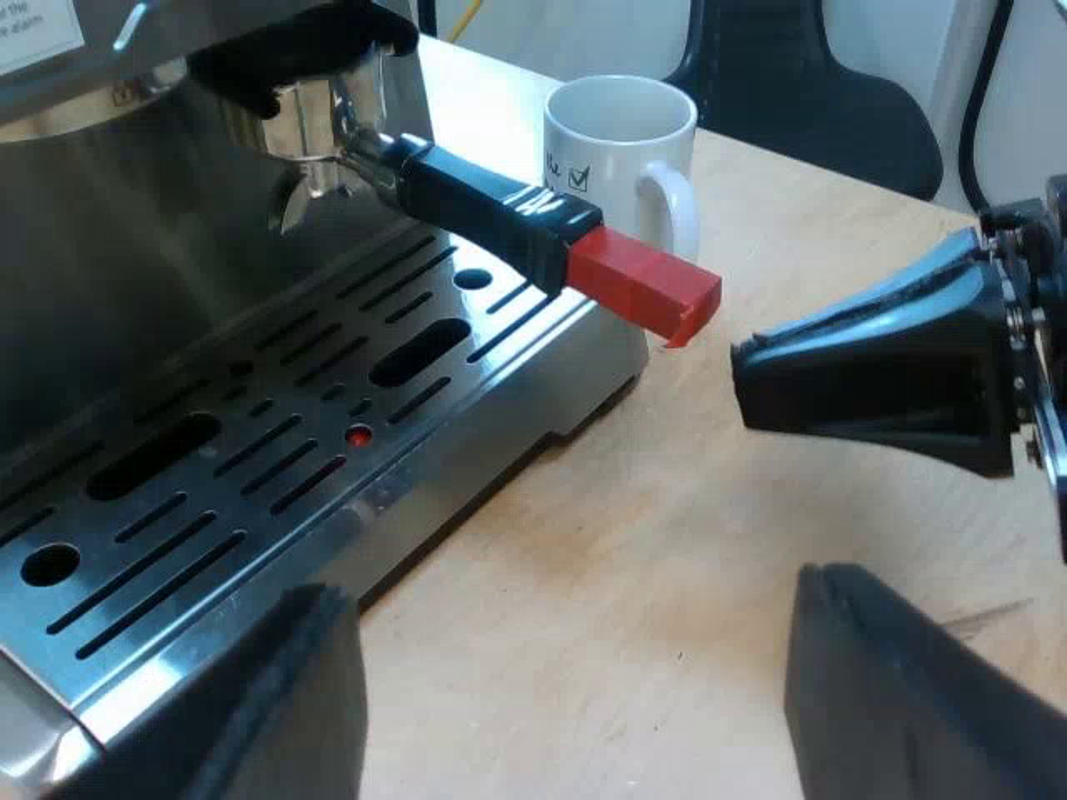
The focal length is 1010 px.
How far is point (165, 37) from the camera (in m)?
0.242
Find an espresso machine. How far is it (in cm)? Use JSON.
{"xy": [272, 375], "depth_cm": 42.4}
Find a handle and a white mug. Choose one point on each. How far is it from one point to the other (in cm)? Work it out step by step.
Handle: pixel (661, 182), depth: about 50.3 cm
White mug: pixel (617, 165), depth: about 51.1 cm
Gap across the image: about 2.3 cm
Depth gap = 51.1 - 50.3 = 0.8 cm
Total distance = sqrt(gap across the image^2 + depth gap^2) = sqrt(2.3^2 + 0.8^2) = 2.4 cm
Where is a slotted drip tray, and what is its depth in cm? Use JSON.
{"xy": [139, 517], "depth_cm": 36.4}
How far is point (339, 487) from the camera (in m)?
0.378
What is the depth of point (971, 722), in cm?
8.1
